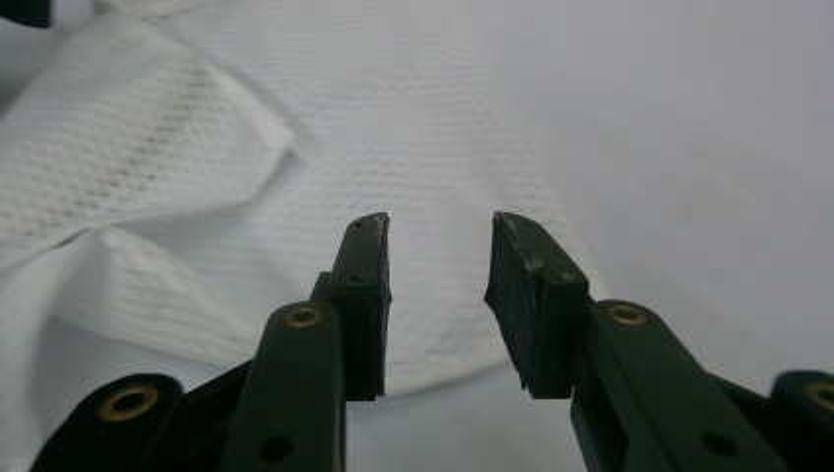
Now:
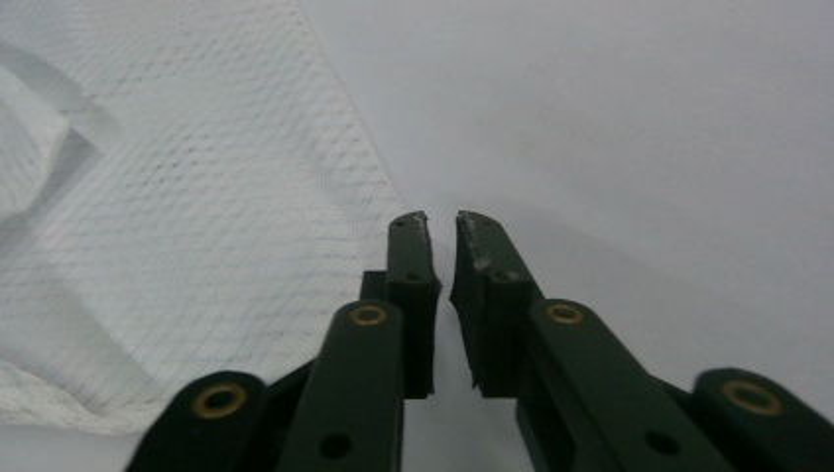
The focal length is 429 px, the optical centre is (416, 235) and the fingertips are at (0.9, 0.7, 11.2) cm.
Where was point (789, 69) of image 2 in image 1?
out of view
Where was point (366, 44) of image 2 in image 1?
[544, 108]
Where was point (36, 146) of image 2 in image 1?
[267, 150]
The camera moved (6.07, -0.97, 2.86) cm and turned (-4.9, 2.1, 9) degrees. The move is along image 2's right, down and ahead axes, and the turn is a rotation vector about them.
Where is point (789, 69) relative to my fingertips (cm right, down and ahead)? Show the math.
Same point in image 1: out of view, so can't triangulate
Depth ≈ 12.5 cm
Right of the camera = (x − centre x) × depth ÷ focal length = (789 − 416) × 12.5 ÷ 429 = 10.9 cm
Down from the camera = (y − centre y) × depth ÷ focal length = (69 − 235) × 12.5 ÷ 429 = -4.8 cm
Offset = (right, down, depth) − fingertips = (10.9, -4.8, 12.5) − (0.9, 0.7, 11.2) = (10.0, -5.5, 1.3) cm
Between the fingers? no
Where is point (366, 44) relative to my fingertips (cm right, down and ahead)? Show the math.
Same point in image 1: (544, 108)
Lens distortion: small
With the camera's turn undone = (544, 108) rotated by (4.9, -2.1, -9) degrees = (506, 51)
Shift in x = 506 − 366 = 140 px
Pixels from centre = 506 − 416 = 90 px
Depth = (focal length × move right − pixels from centre × move ahead) ÷ shift = (429 × 6.07 − 90 × 2.86) ÷ 140 = (2604.03 − 257.4) ÷ 140 = 2346.63 ÷ 140 = 16.8 cm
Right of the camera = (x − centre x) × depth ÷ focal length = (366 − 416) × 16.8 ÷ 429 = -2.0 cm
Down from the camera = (y − centre y) × depth ÷ focal length = (44 − 235) × 16.8 ÷ 429 = -7.5 cm
Offset = (right, down, depth) − fingertips = (-2.0, -7.5, 16.8) − (0.9, 0.7, 11.2) = (-2.9, -8.2, 5.6) cm
Between the fingers? no
